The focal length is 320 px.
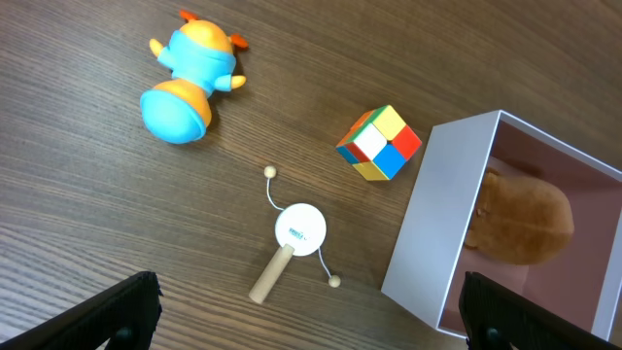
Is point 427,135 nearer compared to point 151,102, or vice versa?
point 151,102

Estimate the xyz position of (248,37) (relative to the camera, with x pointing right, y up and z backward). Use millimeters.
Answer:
(-61, 133, -302)

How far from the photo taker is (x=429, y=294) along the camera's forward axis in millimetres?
276

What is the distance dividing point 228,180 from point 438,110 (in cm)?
24.3

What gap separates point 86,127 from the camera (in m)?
0.266

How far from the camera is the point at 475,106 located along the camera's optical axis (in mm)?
370

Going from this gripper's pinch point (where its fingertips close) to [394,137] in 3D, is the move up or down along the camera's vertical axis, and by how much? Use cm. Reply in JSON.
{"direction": "up", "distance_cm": 6.8}

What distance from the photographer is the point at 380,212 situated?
33.5 centimetres

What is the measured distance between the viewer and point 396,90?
1.124ft

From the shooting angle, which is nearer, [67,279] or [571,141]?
[67,279]

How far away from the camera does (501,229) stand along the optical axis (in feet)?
0.989

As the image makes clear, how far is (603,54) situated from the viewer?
0.426 m

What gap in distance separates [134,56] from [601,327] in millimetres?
508

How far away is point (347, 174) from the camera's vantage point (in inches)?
12.84

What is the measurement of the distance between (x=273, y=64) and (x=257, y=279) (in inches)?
8.20

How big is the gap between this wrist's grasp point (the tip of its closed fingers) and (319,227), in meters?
0.214

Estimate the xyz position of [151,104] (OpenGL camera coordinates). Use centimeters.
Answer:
(-12.2, 5.4, -23.8)

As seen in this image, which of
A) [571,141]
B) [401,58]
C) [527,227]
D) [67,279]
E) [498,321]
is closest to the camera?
[498,321]

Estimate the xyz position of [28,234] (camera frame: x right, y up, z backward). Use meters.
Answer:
(-0.230, -0.048, -0.254)

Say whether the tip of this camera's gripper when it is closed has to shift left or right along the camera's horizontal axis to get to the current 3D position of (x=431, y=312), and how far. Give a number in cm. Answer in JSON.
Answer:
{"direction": "right", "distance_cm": 10.2}

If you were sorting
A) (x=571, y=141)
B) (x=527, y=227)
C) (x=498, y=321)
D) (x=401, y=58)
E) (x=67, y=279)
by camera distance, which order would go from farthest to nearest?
(x=571, y=141) → (x=401, y=58) → (x=527, y=227) → (x=67, y=279) → (x=498, y=321)

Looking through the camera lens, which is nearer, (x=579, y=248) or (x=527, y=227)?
(x=527, y=227)

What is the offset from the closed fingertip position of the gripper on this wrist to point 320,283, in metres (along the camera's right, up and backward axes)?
(0.010, -0.075, -0.222)

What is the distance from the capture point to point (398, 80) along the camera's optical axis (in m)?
0.344

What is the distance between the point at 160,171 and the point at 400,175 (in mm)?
239

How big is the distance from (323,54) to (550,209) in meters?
0.267

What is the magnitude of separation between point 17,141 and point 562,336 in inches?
13.78
